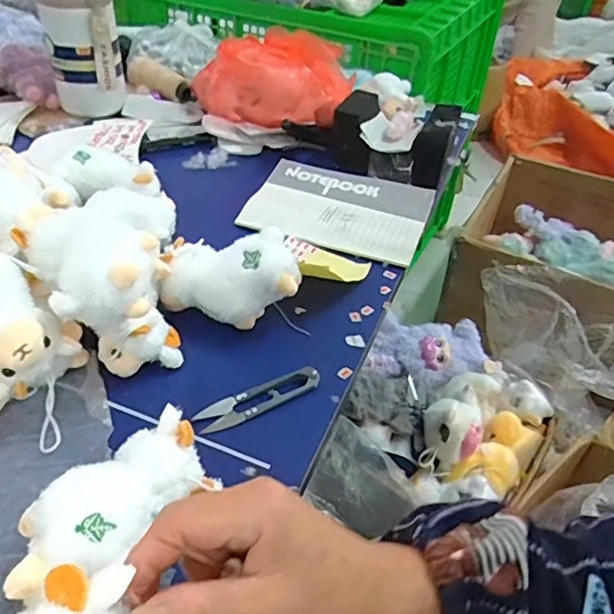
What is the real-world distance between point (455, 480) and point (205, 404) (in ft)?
1.41

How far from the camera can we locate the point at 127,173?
61.4 cm

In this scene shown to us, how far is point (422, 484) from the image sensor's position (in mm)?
721

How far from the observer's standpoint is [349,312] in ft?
1.72

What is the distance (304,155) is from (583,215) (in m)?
1.00

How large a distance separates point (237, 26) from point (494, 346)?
2.450ft

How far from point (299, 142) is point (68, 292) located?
0.50 meters

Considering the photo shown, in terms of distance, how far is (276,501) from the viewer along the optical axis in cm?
24.5

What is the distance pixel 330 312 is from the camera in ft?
1.71

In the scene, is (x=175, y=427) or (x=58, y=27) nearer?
(x=175, y=427)

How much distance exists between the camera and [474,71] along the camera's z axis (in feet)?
4.04

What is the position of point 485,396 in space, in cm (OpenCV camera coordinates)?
(24.6, 12.3, 76.6)

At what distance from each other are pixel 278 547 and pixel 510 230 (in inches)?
52.08

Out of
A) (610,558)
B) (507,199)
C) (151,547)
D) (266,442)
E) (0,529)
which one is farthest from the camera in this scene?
(507,199)

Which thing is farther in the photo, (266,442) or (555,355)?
(555,355)

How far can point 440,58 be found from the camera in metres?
0.94

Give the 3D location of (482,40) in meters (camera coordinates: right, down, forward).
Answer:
(0.372, -0.564, 1.178)

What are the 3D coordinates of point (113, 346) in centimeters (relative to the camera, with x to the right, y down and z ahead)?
(-14.6, 3.0, 42.2)

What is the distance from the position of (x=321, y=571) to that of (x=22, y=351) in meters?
0.23

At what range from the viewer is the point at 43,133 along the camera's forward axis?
0.74 m

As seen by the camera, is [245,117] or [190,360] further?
[245,117]

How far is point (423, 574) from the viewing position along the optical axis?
0.26m

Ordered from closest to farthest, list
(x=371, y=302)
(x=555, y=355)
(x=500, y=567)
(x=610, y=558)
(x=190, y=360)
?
1. (x=500, y=567)
2. (x=610, y=558)
3. (x=190, y=360)
4. (x=371, y=302)
5. (x=555, y=355)
